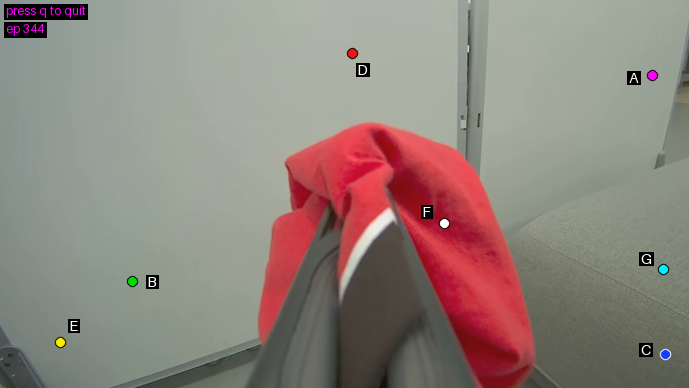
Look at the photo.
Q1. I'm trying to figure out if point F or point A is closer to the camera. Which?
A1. Point F.

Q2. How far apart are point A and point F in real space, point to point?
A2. 132.7 centimetres.

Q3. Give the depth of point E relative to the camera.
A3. 54.1 centimetres.

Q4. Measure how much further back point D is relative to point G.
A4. 18.3 centimetres.

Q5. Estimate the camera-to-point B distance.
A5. 55.3 centimetres.

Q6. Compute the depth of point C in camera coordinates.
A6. 33.4 centimetres.

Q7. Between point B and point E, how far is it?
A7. 16.9 centimetres.

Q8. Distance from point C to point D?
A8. 62.4 centimetres.

